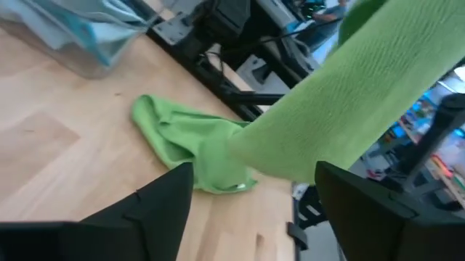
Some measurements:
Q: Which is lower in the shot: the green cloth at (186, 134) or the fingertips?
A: the fingertips
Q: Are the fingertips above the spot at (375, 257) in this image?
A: yes
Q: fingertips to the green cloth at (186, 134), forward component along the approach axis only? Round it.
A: 0.23 m
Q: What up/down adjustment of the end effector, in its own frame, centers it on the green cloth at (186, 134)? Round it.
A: 0.07 m down
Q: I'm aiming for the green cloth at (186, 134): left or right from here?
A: left
